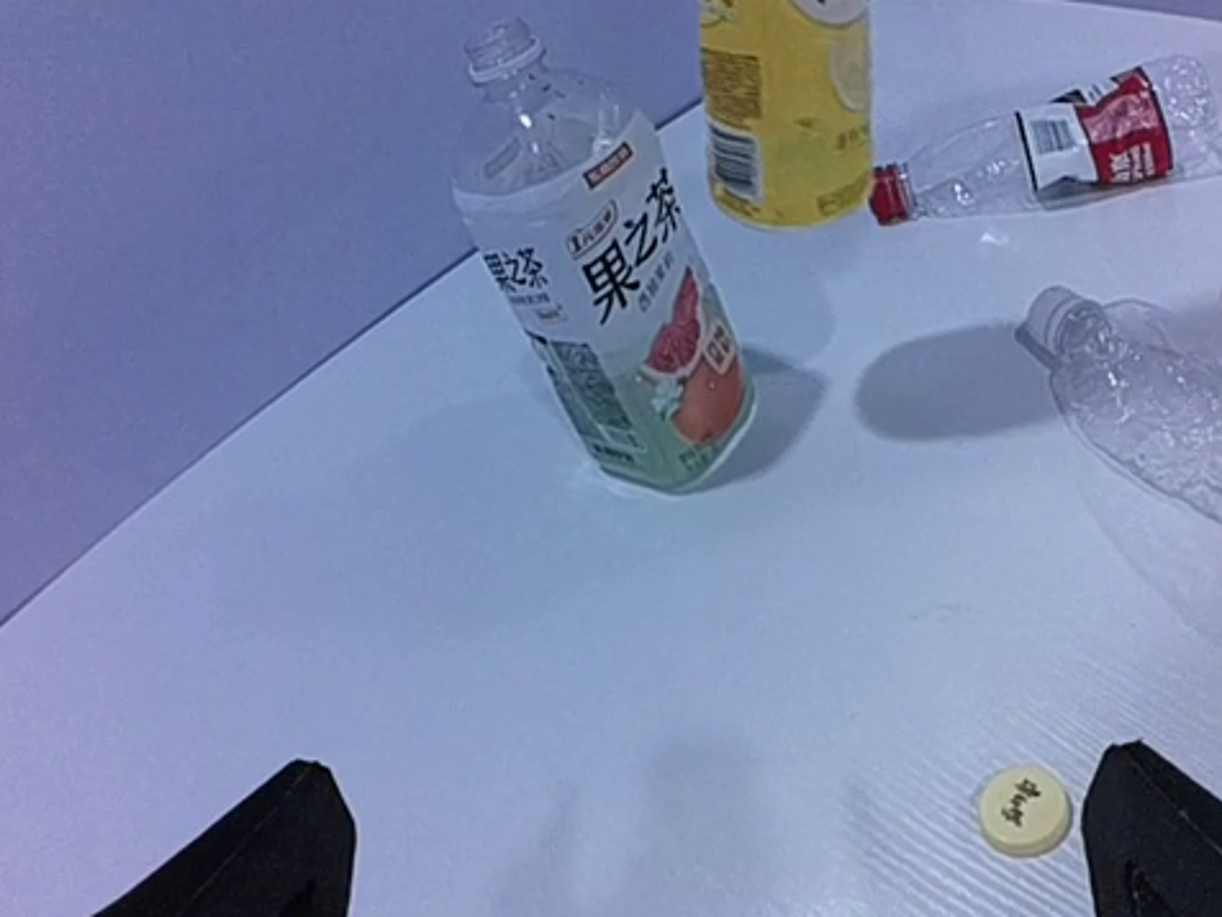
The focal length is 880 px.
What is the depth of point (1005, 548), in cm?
33.3
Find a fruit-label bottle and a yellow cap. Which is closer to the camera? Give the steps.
Fruit-label bottle: pixel (612, 299), depth ≈ 36.0 cm
Yellow cap: pixel (1025, 810), depth ≈ 24.4 cm
Compare the depths: 24.4 < 36.0
Answer: yellow cap
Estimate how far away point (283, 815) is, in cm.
7.9
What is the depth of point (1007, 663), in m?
0.294
